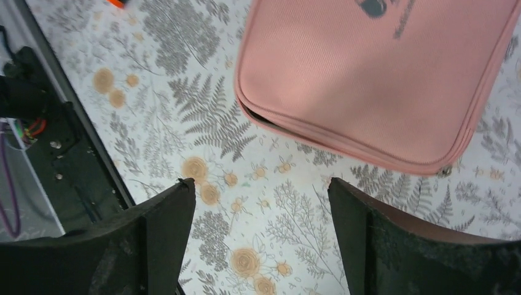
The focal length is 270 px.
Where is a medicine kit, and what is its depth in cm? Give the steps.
Location: (368, 74)
Edges: (235, 87), (492, 87)
Apparent size = 492 - 235 = 257 px
Real size ≈ 22.7 cm
Distance from the camera = focal length · real size / apparent size = 270 · 22.7 / 257 = 23.8 cm
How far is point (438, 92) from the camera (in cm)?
22.5
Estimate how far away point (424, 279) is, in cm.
6.2
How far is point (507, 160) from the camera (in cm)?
29.2
